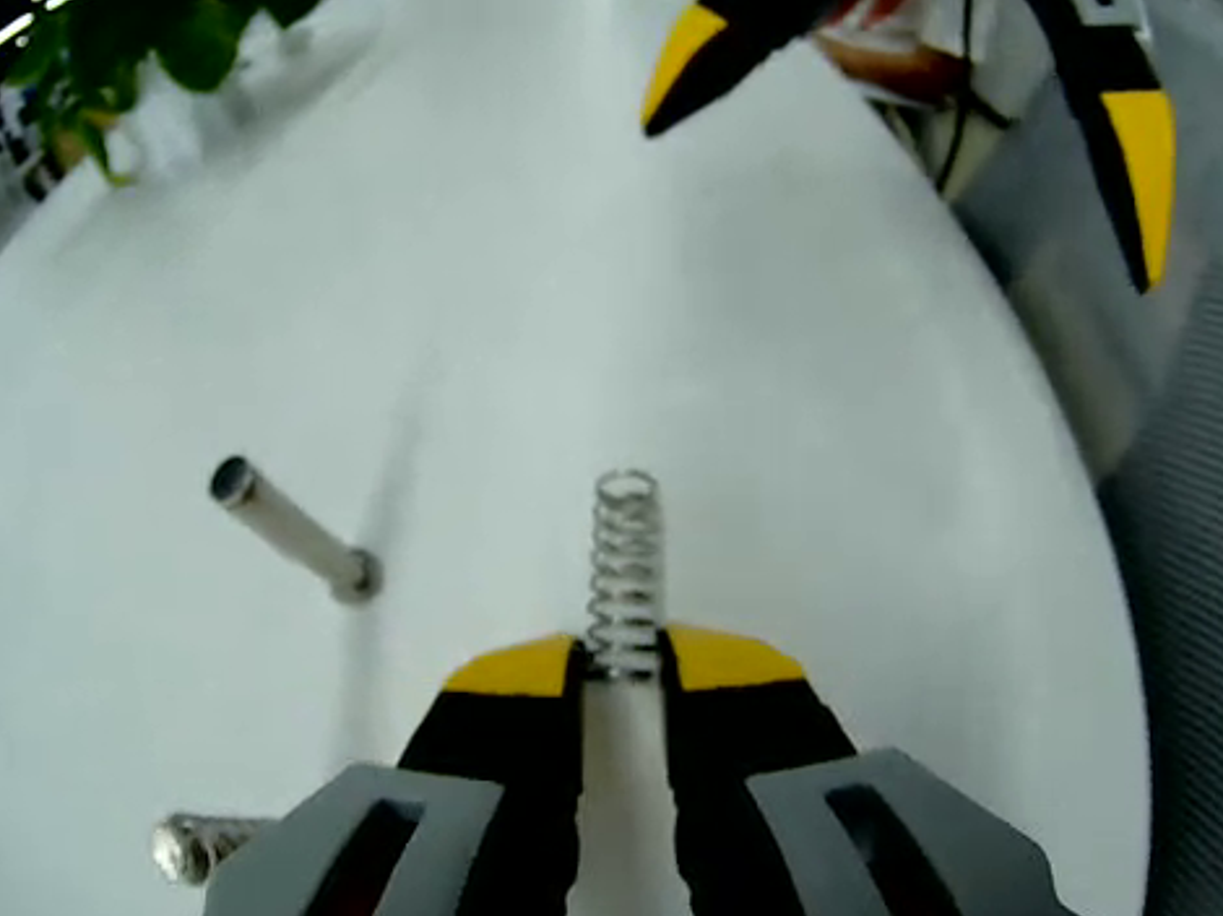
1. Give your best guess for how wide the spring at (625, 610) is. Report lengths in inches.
Close to 0.6 in.
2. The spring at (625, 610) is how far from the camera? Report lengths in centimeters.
The depth is 12.3 cm.
